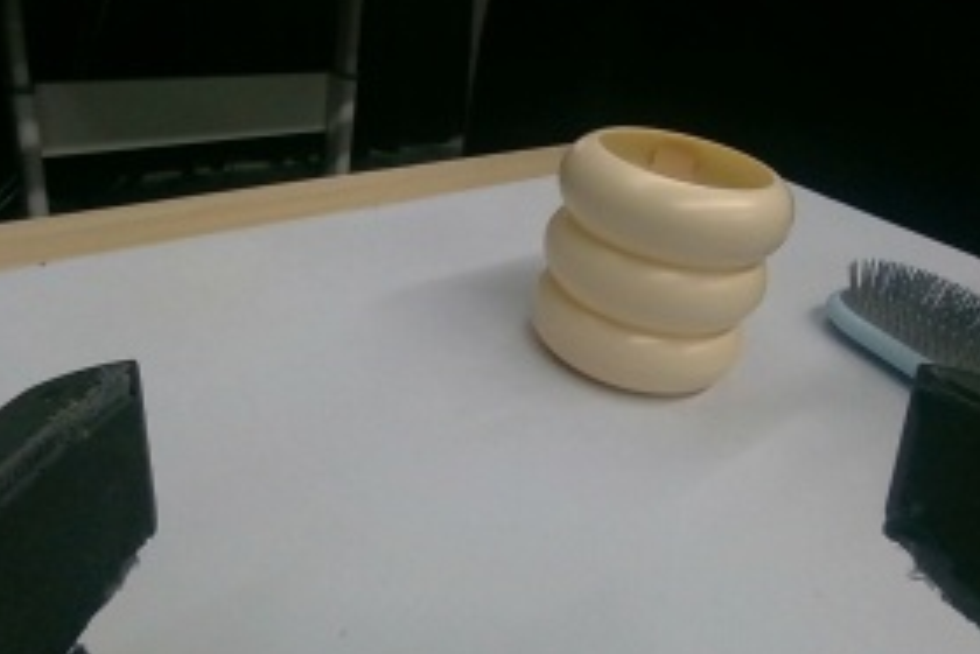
1. Panning which way, left or right, would bring the cream holder near 670,225 through the centre of the view before it exits?
right
2. Of the left or right border of the picture, which does the cream holder near 670,225 sit nearer to?
right
